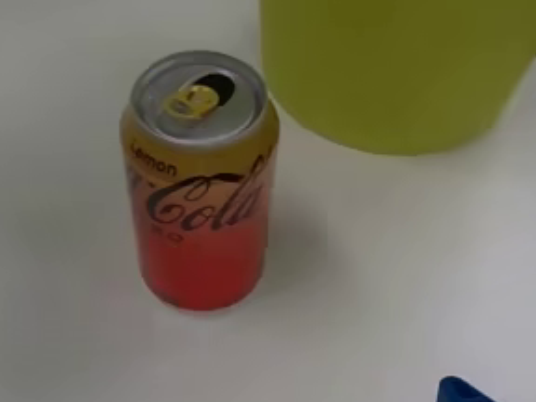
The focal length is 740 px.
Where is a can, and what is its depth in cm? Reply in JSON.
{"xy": [200, 179], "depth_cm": 28.3}
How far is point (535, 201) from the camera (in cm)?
40.6
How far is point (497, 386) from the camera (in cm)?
34.0
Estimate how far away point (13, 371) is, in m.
0.353
